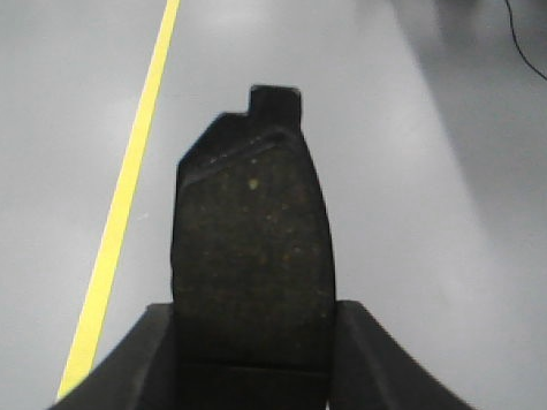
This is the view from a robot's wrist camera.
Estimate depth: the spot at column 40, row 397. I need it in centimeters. About 116.8 centimeters from the camera.
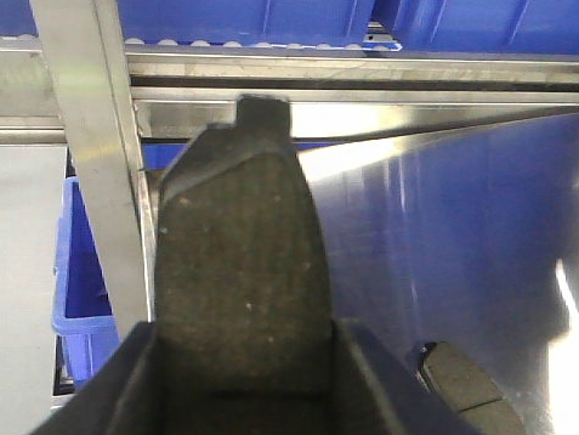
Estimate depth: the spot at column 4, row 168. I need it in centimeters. About 202.8 centimeters from the camera.
